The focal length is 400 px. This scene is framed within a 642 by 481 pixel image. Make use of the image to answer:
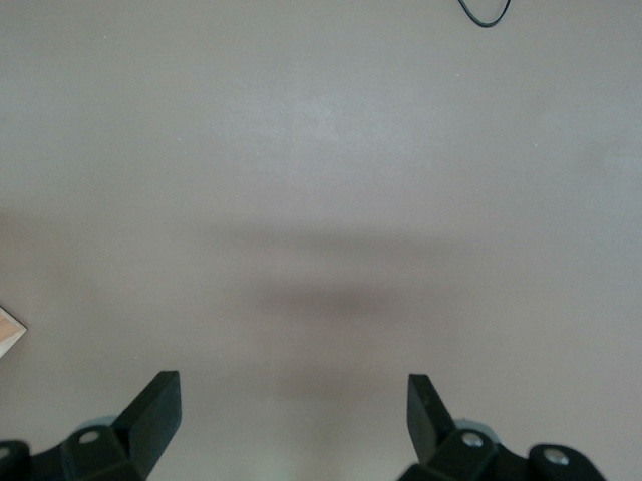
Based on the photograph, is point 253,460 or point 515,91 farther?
point 253,460

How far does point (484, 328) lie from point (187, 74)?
559 millimetres

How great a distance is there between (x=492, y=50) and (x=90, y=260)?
2.074 feet

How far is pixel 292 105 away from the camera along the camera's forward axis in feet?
1.77

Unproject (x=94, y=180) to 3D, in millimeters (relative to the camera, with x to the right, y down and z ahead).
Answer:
(-324, -79, 559)

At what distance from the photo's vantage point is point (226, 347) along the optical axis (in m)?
0.61

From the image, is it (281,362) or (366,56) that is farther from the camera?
(281,362)

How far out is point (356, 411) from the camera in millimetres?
631

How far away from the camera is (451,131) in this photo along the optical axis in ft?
1.80

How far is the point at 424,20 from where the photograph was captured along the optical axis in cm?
52.7

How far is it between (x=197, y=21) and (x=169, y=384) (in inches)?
20.88

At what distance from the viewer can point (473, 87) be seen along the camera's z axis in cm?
54.1

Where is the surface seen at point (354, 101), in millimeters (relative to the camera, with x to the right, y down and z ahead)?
(37, -185, 540)

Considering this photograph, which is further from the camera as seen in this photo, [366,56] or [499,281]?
[499,281]

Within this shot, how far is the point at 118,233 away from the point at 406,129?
0.43 m

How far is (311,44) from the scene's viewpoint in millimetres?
528

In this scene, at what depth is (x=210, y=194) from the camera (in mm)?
564

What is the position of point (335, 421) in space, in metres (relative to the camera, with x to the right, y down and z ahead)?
(0.013, 0.292, 0.633)

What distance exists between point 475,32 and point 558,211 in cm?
27.4

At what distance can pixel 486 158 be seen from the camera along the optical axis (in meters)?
0.56

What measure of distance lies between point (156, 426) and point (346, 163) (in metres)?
0.47
